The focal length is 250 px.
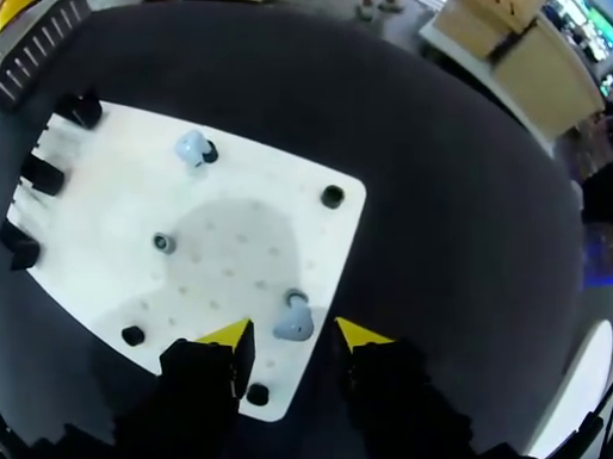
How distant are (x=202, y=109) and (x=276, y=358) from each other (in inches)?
6.76

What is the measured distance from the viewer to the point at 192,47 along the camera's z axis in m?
0.169

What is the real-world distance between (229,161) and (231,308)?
8.5 cm

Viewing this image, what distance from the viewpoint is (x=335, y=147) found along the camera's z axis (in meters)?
0.164

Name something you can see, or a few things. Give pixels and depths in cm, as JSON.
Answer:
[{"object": "black peg", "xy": [333, 197], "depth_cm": 14.1}, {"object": "pale-blue earbud", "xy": [292, 315], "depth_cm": 10.6}, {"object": "board", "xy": [92, 215], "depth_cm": 12.5}]

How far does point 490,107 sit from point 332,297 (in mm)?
268

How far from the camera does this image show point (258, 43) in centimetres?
17.7

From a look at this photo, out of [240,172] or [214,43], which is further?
[214,43]

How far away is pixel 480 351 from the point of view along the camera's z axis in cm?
15.0

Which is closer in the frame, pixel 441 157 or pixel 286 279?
pixel 286 279

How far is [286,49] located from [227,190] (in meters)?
0.142

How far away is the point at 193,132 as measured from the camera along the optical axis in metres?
0.112

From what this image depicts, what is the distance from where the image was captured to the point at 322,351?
13.7cm

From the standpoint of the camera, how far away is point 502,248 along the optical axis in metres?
0.169

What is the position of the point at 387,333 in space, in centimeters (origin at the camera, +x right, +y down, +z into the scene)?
(5.1, 6.5, 14.4)

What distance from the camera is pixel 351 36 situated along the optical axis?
7.60 inches

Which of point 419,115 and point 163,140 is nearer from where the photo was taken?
point 163,140

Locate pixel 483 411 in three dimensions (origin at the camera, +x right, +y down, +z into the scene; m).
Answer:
(0.161, 0.164, 0.139)
